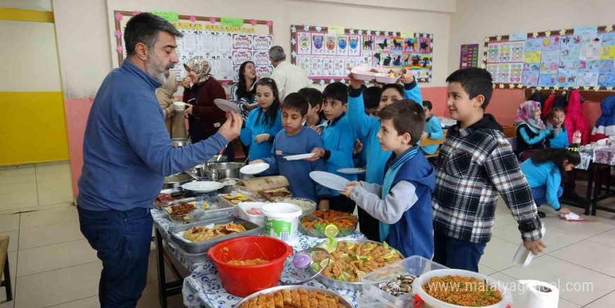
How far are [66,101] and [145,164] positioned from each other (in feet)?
11.7

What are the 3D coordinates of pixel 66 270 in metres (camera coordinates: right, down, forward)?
(-1.87, 0.91, 3.09)

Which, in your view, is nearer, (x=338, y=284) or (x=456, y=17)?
(x=338, y=284)

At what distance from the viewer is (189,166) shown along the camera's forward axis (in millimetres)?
1510

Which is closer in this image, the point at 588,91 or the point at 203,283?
the point at 203,283

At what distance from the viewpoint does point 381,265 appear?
1413 mm

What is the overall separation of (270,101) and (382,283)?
2.20 metres

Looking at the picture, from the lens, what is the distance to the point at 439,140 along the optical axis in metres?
4.49

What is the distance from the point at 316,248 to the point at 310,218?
41 cm

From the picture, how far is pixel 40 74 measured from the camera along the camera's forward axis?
259 inches

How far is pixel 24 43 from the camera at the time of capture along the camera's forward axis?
6.41 metres

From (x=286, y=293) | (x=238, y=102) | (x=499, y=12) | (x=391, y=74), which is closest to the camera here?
(x=286, y=293)

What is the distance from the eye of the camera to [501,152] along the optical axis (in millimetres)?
1726

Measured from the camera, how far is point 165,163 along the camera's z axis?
1444mm

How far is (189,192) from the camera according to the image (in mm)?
2350

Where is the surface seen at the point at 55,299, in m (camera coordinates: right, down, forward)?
(-1.69, 0.98, 2.67)

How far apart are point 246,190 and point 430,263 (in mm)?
1209

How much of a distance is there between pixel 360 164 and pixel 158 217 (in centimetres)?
149

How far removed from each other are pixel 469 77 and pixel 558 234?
9.30ft

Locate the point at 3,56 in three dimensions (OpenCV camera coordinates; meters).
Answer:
(-4.81, -1.54, 6.28)

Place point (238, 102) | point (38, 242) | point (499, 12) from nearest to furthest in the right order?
point (38, 242) → point (238, 102) → point (499, 12)

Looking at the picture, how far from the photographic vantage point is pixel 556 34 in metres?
5.94

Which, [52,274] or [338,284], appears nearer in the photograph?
[338,284]
